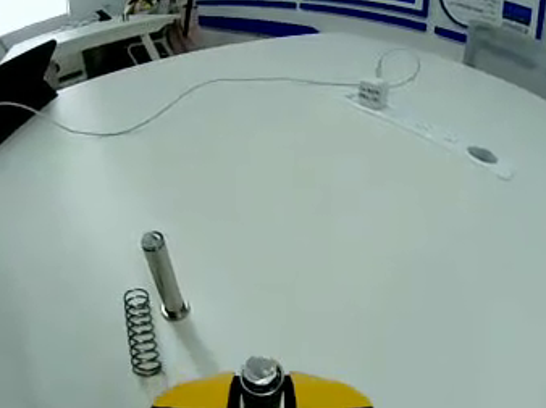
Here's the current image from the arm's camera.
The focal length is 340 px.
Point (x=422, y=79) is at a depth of 604mm.
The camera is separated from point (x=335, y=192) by 284mm.
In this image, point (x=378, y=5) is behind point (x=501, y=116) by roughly 1554mm.
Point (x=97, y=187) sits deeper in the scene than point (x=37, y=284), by 95mm.
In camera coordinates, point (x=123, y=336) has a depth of 170mm.
